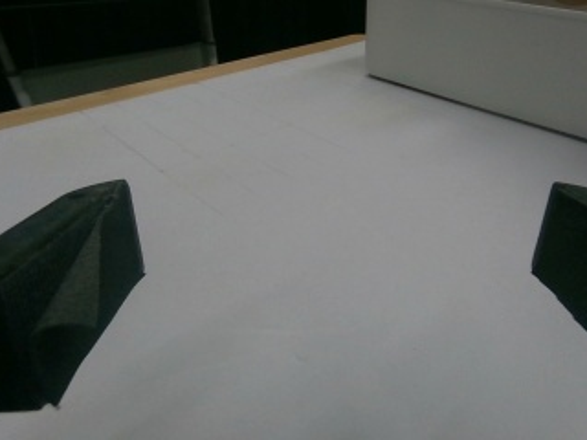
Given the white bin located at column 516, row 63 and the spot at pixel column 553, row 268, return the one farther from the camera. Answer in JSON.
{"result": "white bin located at column 516, row 63"}
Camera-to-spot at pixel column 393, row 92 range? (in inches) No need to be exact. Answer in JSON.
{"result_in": 17}
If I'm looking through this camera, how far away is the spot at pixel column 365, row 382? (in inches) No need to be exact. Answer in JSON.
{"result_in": 6}
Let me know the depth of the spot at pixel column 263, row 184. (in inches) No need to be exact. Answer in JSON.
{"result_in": 11}
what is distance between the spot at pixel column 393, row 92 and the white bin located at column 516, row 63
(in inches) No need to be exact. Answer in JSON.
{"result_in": 5}
